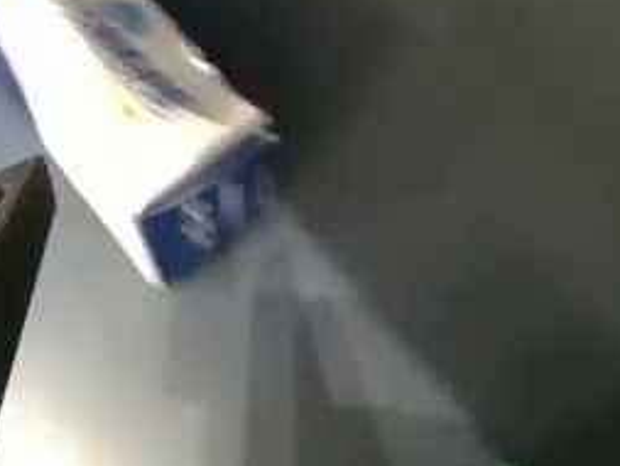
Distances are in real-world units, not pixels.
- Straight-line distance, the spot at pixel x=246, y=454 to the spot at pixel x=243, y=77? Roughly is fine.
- Best guess: 5in.
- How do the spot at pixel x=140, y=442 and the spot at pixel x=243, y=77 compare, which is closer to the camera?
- The spot at pixel x=140, y=442, by the look of it.
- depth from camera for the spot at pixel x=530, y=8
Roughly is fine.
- About 11in.
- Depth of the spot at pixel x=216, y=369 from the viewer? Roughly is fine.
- Roughly 9in.
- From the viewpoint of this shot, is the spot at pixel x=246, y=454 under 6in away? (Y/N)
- N
